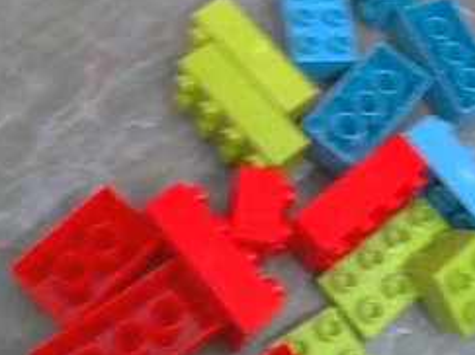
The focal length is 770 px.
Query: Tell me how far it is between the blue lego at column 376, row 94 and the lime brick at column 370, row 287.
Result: 3.6in
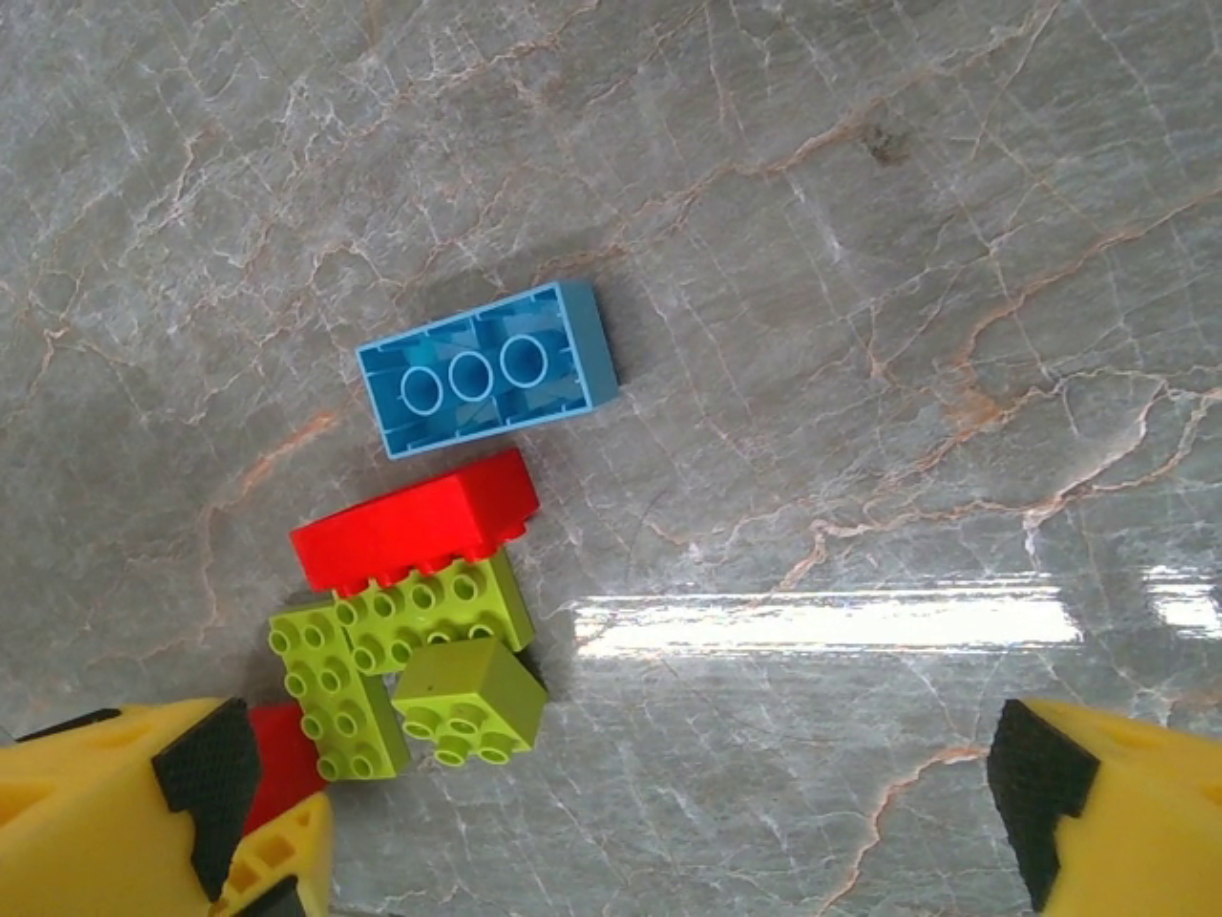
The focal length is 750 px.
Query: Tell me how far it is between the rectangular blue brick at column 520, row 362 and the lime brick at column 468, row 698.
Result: 3.7in
